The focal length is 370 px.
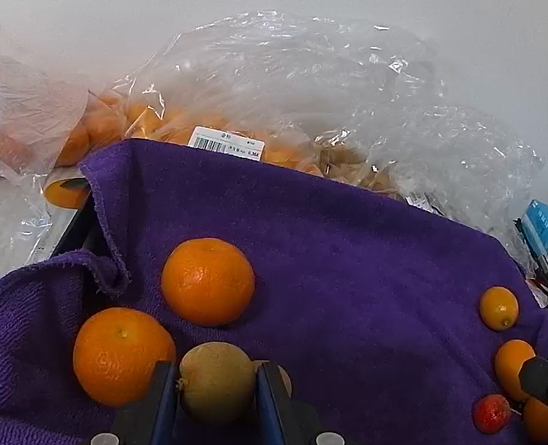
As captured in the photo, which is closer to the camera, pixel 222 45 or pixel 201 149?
pixel 201 149

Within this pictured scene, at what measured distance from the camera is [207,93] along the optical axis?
0.971 feet

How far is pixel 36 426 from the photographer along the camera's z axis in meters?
0.08

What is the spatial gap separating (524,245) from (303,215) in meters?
0.37

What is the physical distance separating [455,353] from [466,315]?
0.164ft

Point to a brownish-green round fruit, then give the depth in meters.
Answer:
[216,389], 0.103 meters

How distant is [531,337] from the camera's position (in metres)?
0.23

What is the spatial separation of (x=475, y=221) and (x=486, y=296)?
0.17 metres

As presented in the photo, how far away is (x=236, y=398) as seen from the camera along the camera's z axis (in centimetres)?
10.5

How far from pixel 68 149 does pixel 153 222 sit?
0.351 feet

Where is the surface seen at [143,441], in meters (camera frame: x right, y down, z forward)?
(-0.028, 0.048, 0.067)

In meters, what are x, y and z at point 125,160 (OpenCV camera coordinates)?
(-0.091, -0.041, 0.215)

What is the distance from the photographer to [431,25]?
1.128 feet

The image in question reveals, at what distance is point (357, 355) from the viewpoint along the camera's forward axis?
18.3 centimetres

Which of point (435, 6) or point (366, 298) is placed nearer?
point (366, 298)

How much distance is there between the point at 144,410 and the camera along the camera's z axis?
7.9cm

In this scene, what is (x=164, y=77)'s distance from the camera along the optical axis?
280 mm

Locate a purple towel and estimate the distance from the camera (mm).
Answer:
(341, 253), 255 mm

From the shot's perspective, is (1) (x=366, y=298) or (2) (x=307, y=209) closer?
(1) (x=366, y=298)
